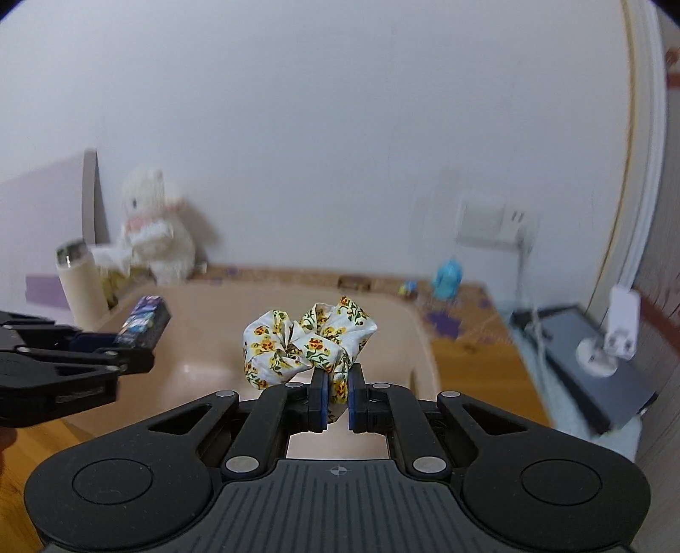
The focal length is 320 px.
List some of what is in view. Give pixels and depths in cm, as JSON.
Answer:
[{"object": "floral fabric scrunchie", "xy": [308, 340], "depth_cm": 14.0}, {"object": "basin", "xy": [408, 323], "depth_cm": 28.4}, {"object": "box", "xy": [145, 326], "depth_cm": 20.8}]

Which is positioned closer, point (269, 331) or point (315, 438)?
point (269, 331)

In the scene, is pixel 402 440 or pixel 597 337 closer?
pixel 402 440

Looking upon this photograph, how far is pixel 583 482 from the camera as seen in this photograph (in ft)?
0.135

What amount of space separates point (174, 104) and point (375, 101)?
0.386m

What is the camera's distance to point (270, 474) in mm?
54

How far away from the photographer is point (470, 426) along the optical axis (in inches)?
2.73

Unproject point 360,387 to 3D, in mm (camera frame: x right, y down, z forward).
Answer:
(7, 30, 105)

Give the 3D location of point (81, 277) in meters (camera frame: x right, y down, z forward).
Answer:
(-0.373, -0.029, 0.345)

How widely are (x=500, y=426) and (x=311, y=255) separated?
0.567 meters

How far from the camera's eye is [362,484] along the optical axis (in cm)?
5.2

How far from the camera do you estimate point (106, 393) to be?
0.438 ft

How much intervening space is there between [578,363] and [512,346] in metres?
0.166

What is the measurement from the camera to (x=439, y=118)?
46.2 centimetres

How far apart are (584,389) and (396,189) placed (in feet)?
1.577

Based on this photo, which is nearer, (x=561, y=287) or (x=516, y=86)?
(x=516, y=86)

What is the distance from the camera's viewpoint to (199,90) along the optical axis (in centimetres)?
45.6

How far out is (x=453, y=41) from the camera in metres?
0.382
